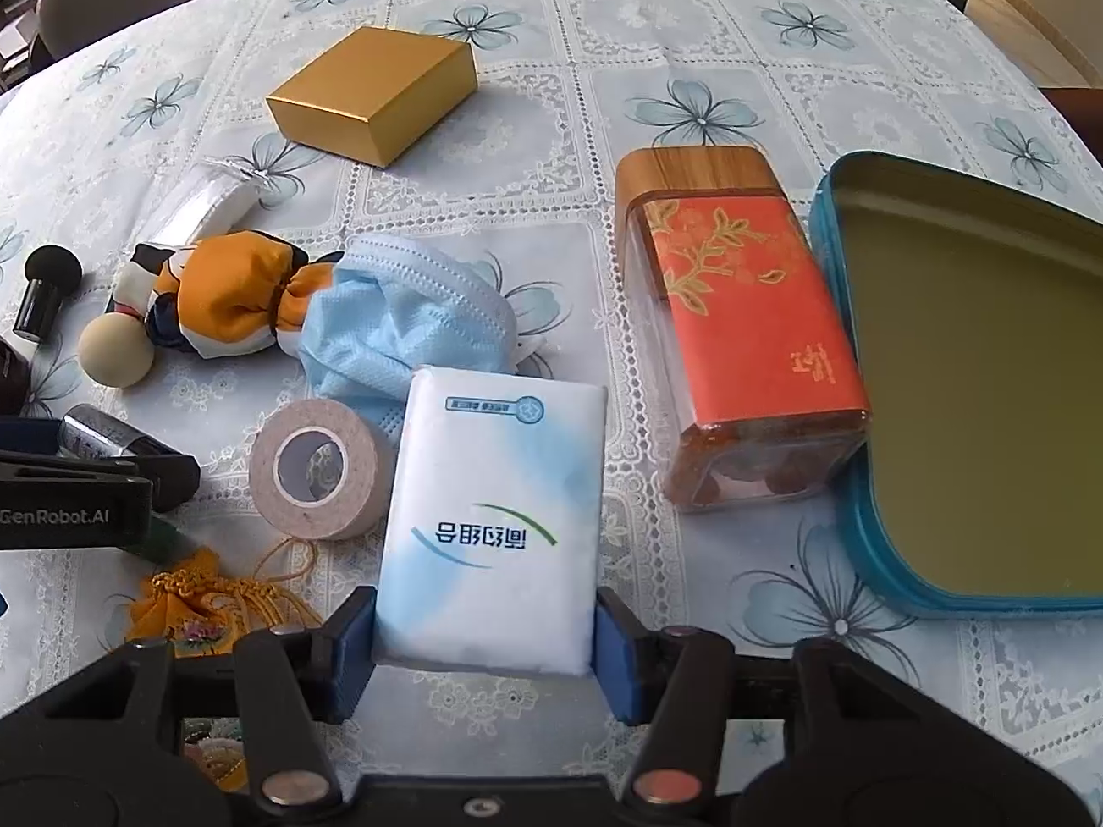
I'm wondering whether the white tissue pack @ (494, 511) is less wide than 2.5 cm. no
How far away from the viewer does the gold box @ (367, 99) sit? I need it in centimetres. Approximately 29.3 cm.
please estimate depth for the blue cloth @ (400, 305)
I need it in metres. Close to 0.225 m.
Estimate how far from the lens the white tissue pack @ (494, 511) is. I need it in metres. Estimated at 0.135 m.
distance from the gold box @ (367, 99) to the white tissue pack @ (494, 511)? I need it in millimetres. Approximately 263 mm.
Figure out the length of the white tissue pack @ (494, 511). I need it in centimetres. Best guess, 6.6 cm.
